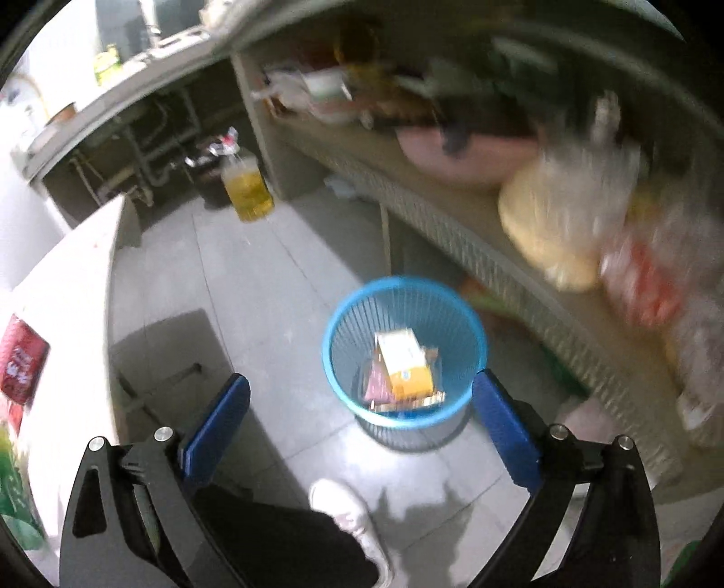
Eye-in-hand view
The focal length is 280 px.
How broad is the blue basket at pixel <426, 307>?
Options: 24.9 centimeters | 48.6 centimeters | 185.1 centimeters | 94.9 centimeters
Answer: 24.9 centimeters
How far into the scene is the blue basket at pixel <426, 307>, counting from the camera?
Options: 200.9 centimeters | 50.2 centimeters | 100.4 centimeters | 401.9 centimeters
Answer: 50.2 centimeters
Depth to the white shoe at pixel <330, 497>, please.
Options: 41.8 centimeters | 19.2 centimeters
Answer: 41.8 centimeters
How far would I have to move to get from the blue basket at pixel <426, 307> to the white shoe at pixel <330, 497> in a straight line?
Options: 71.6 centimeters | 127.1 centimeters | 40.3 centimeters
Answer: 40.3 centimeters
